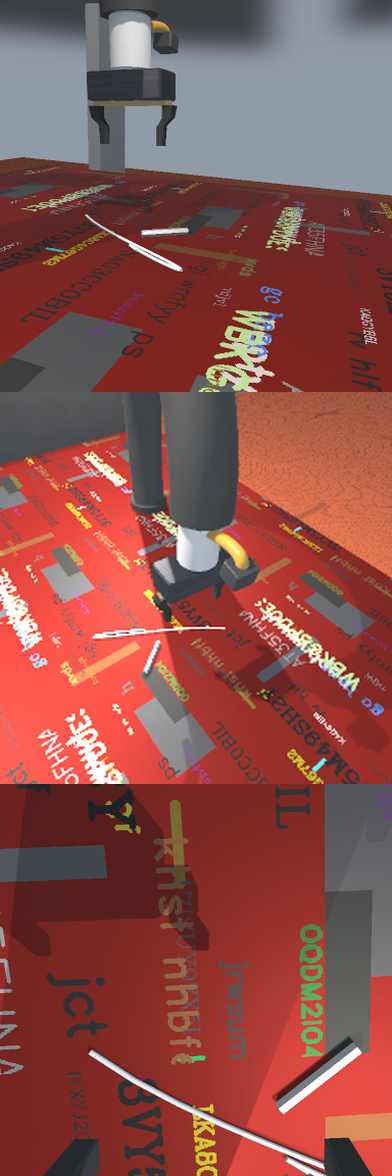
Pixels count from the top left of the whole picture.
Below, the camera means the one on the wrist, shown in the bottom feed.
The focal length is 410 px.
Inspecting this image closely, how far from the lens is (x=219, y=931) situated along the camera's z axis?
0.773 ft

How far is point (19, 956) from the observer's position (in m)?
0.246

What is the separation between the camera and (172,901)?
0.768ft

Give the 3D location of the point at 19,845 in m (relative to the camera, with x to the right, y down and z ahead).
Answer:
(-0.094, -0.073, 0.234)

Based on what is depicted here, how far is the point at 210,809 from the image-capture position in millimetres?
223

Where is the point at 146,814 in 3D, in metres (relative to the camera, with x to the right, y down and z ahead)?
(-0.026, -0.089, 0.226)

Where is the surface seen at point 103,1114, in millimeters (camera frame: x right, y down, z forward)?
(-56, 83, 262)

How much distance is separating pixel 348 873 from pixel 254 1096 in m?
0.144

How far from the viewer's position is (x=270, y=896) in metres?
0.230

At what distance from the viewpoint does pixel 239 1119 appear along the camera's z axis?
25.8cm

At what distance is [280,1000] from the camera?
0.791 feet

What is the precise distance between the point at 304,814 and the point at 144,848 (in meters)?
0.090

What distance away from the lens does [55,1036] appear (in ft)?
0.833

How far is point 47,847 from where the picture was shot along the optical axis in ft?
0.764
